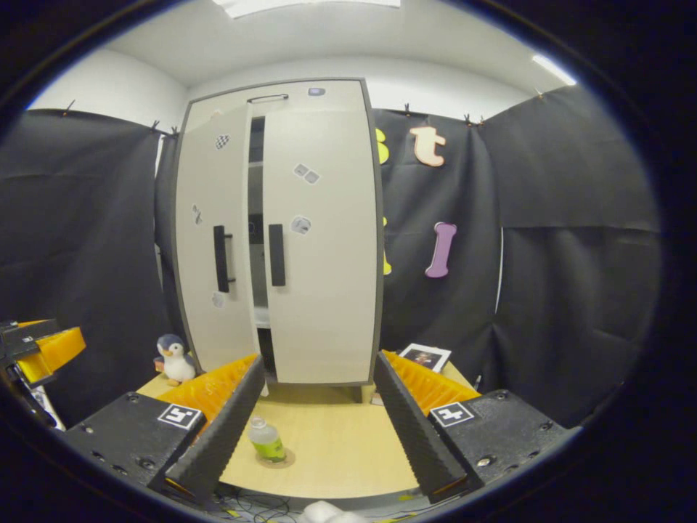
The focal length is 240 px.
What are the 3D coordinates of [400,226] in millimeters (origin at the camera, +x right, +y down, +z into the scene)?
(254, -191, 1097)

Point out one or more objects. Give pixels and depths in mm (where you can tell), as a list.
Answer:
- wooden table (341, 443)
- round coaster (283, 459)
- toy penguin (176, 358): 554 mm

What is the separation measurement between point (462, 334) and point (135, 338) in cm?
175.9

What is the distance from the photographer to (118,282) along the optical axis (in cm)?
68.6

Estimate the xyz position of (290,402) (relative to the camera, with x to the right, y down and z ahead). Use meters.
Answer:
(-0.156, 0.483, 0.565)

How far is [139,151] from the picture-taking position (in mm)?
706

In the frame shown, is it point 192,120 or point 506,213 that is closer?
point 192,120

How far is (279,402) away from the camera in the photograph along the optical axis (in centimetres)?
56.2

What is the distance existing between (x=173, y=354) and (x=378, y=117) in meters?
1.52

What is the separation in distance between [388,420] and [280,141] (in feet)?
2.77

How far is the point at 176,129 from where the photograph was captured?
90.2 centimetres

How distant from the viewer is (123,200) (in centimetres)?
69.1

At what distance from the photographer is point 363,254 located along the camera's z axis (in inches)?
20.12

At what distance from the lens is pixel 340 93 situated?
47.8 centimetres

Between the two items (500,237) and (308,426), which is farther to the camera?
(500,237)

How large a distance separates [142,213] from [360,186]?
1123 mm

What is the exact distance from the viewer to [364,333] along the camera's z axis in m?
0.54
